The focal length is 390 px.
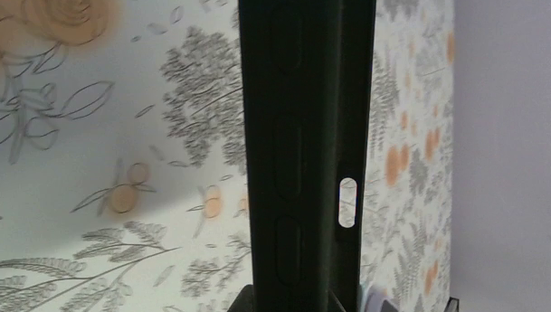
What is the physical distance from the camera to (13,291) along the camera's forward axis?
11.4cm

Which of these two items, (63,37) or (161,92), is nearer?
(63,37)

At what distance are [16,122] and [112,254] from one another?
5.5 cm

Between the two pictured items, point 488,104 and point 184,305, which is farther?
point 488,104

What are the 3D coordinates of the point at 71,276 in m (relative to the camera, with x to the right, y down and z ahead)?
(-0.067, 0.040, 0.128)

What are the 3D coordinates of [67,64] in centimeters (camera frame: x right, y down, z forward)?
(-6.6, -2.9, 12.5)

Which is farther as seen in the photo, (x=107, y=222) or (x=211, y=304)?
(x=211, y=304)

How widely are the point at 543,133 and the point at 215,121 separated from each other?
2.040ft

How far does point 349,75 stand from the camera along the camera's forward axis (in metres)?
0.10

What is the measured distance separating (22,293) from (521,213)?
73.0 cm

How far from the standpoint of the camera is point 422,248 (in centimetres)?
51.3

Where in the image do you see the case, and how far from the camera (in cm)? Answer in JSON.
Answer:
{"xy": [302, 111], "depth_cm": 4.8}

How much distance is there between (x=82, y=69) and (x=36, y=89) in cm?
1.6

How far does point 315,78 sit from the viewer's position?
46mm

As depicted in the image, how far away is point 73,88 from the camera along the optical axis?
0.415 feet

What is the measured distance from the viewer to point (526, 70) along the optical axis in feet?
1.98

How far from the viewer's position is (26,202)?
0.12 m

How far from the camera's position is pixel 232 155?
19.1 centimetres
